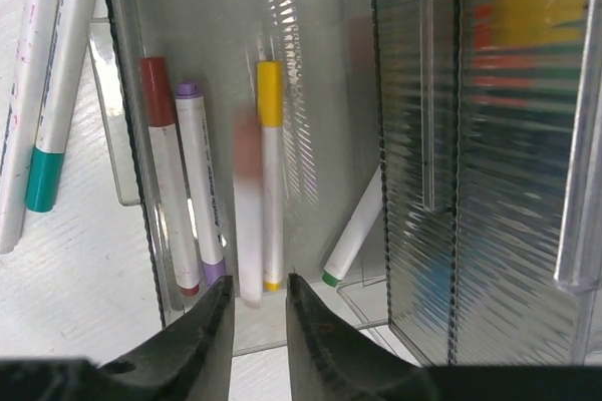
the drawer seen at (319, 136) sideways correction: 3.2 centimeters right
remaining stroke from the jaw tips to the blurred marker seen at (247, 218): 7.3 centimeters
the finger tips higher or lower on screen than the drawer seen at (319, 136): lower
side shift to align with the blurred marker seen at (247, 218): 0.8 centimeters left
